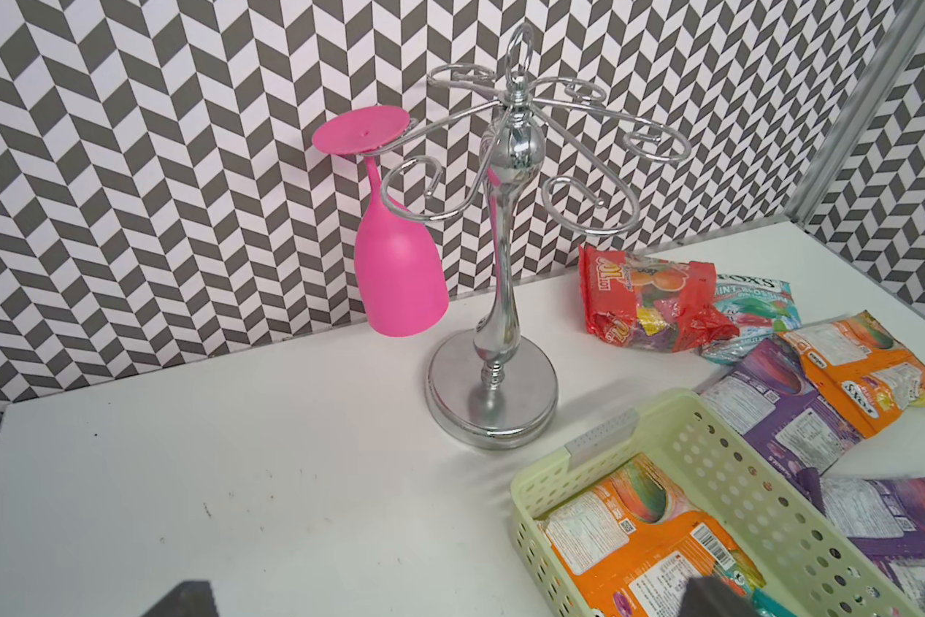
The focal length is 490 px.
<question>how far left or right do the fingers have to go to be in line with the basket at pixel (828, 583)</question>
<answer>right 31.0 centimetres</answer>
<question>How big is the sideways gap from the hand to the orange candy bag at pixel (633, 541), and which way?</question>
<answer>right 18.4 centimetres</answer>
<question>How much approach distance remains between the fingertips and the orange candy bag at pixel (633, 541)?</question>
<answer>24.2 centimetres</answer>
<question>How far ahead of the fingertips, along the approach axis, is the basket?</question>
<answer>18.7 centimetres</answer>
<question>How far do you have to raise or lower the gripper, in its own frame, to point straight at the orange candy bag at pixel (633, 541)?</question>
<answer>down 27.8 centimetres</answer>
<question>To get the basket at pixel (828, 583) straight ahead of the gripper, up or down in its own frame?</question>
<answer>down</answer>
